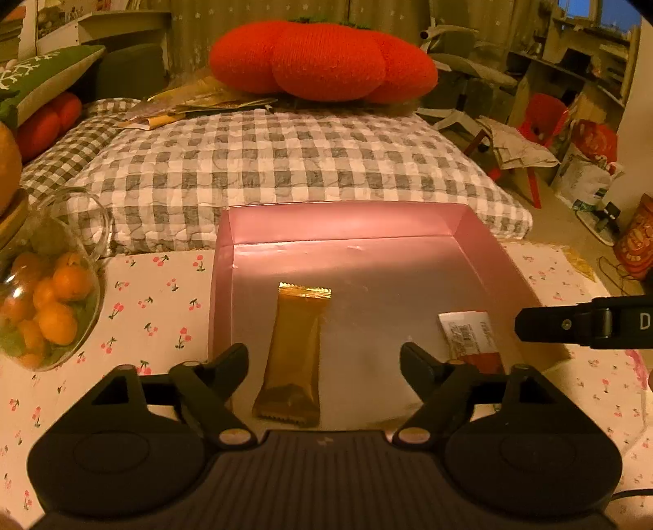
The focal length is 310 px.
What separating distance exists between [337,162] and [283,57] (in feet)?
0.529

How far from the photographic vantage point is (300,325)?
0.219m

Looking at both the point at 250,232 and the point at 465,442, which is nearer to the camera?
the point at 465,442

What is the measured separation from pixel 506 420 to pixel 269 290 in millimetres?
217

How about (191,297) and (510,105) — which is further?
(510,105)

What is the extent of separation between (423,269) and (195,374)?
24.5 cm

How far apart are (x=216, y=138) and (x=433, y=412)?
33.6 centimetres

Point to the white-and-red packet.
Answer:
(469,336)

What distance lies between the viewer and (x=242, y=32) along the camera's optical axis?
1.031ft

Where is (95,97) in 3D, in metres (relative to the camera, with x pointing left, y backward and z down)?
(0.521, -0.450, -0.410)

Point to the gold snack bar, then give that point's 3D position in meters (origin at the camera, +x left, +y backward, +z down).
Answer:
[294,350], at (0.020, -0.205, 0.051)

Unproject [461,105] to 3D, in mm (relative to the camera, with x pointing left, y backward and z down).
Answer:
(-855, -1520, -1063)

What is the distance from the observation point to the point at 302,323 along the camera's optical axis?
220mm

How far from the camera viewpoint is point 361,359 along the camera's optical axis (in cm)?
21.7

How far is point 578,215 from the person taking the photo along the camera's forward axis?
3.719 ft

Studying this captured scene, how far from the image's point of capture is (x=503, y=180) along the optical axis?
4.010 feet

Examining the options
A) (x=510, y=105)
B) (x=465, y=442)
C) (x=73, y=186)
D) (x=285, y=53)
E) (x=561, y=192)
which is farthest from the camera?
(x=510, y=105)

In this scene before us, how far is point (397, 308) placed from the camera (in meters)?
0.253

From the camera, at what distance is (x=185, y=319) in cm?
23.0

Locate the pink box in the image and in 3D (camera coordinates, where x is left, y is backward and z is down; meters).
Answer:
[347,220], at (-0.023, -0.292, -0.055)
